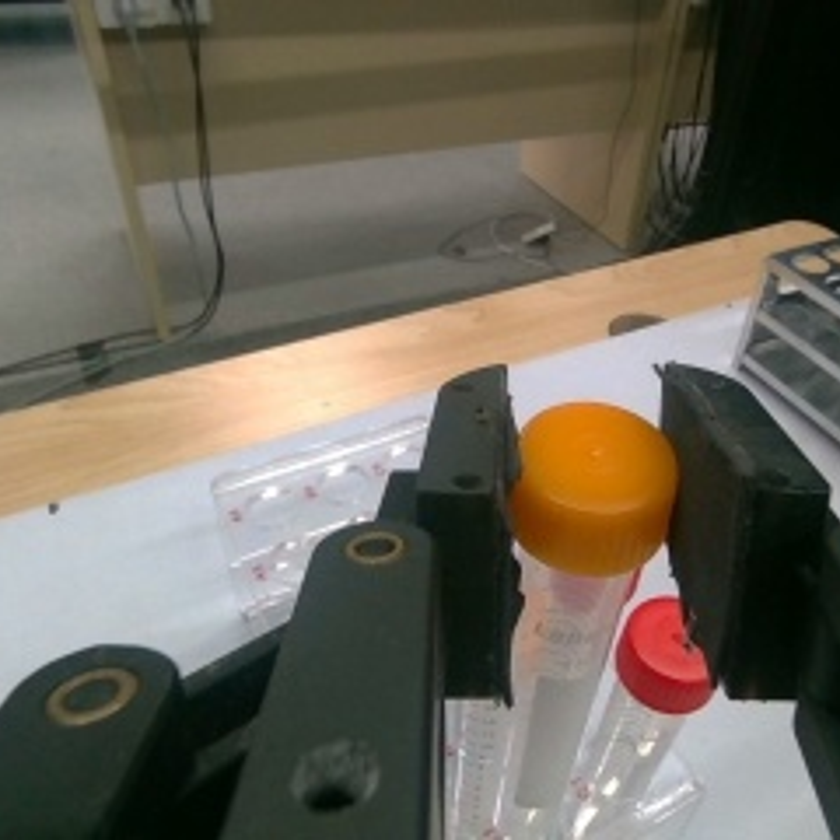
### With the camera as the reference point, is the orange cap near (596, 484) farther or closer than the red cap near (659, 659)?
closer

### In the displayed image, does the red cap near (659, 659) lie down or up relative to the orange cap near (596, 484)?
down

### With fingers that open to 4 cm, is the orange cap near (596, 484) too wide for the gripper to close around it? Answer yes or no.
No

### Should the orange cap near (596, 484) be slid right or left to be centred horizontally, assuming the camera doesn't move?
left

